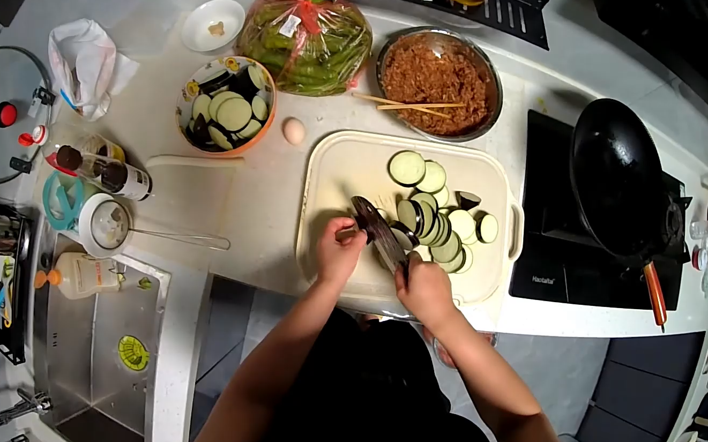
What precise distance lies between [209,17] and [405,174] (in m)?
0.59

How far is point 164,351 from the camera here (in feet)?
1.93

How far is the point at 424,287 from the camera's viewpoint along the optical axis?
0.43m

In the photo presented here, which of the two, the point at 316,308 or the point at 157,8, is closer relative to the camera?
the point at 316,308

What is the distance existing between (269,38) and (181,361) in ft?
2.22

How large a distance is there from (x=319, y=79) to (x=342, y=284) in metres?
0.37

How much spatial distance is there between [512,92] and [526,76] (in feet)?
0.22

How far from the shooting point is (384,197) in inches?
24.49

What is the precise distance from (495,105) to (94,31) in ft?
3.06

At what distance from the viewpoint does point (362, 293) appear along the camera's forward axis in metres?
0.62

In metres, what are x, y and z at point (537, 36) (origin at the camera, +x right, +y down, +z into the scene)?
(0.326, -0.308, 0.442)

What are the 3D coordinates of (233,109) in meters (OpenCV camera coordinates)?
(-0.216, -0.198, 0.541)

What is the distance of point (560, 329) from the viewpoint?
0.64 metres

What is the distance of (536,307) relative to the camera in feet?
2.11

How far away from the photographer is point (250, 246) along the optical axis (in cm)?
61.9

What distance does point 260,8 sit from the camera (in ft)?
1.77

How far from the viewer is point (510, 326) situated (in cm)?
62.3

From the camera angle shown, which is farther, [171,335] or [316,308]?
[171,335]

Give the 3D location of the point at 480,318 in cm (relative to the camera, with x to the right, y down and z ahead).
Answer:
(25.3, 19.9, 61.1)

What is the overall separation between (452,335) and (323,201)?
0.34 m
